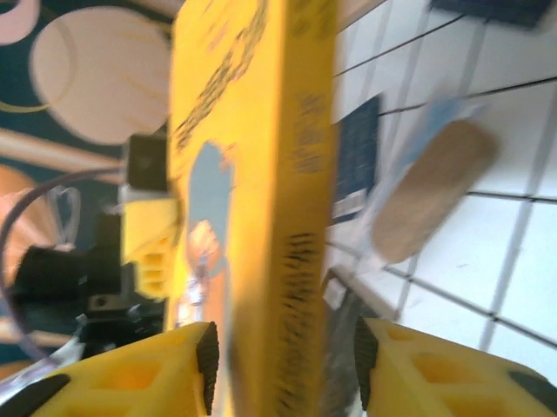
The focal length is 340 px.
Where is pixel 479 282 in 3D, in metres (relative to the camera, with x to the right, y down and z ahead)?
(0.174, 0.061, 0.295)

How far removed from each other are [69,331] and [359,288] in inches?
12.39

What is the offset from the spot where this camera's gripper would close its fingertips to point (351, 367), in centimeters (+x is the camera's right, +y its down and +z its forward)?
(8.3, 14.6, 30.5)

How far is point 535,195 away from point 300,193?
0.910 feet

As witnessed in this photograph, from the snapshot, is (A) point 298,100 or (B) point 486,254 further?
(B) point 486,254

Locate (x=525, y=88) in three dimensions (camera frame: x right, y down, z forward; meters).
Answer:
(0.215, -0.108, 0.297)

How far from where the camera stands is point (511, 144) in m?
0.30

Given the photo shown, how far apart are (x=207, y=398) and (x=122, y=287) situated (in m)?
0.15

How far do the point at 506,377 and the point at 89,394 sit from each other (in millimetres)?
73

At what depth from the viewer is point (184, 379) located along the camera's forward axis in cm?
7.2

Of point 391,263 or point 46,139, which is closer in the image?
point 391,263

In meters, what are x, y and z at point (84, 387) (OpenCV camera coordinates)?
(-0.035, 0.032, 0.061)

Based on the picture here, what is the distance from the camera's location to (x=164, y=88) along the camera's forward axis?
68.3 centimetres

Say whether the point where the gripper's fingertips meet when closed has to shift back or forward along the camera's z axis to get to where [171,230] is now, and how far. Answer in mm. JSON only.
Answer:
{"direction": "forward", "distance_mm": 76}

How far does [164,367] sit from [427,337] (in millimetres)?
57

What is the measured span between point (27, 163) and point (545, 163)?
0.76m

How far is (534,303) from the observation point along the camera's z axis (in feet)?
0.82

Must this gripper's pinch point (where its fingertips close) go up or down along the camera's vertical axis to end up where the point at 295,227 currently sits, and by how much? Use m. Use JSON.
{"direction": "up", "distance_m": 0.031}

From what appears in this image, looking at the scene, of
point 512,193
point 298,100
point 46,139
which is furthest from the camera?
point 46,139

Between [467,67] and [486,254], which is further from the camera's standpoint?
[467,67]

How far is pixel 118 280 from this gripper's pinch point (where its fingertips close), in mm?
159

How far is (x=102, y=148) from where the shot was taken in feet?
2.16

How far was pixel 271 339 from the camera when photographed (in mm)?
76

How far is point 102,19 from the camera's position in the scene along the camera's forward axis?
0.63m

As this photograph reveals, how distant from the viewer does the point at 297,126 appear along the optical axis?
0.241 feet

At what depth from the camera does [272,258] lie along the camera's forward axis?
7.5 centimetres

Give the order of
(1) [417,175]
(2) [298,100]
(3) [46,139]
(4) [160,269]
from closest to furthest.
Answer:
1. (2) [298,100]
2. (4) [160,269]
3. (1) [417,175]
4. (3) [46,139]
